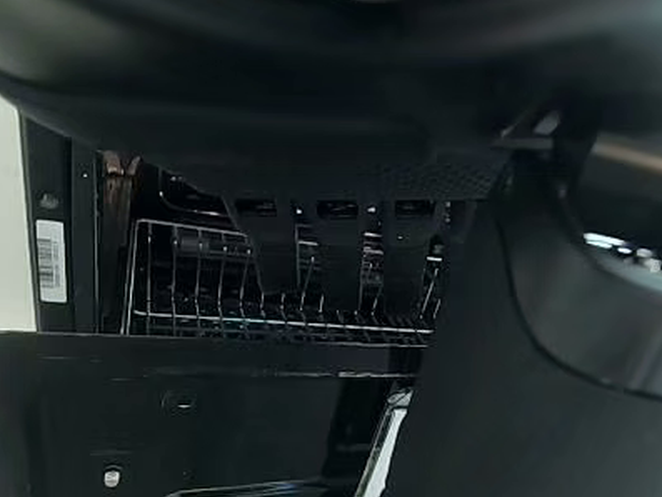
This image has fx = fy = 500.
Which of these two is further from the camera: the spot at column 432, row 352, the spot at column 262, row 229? The spot at column 262, row 229.
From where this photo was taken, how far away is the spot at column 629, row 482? 0.067 m.
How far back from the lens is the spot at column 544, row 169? 0.065 m.
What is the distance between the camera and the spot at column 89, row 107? 0.066 m.
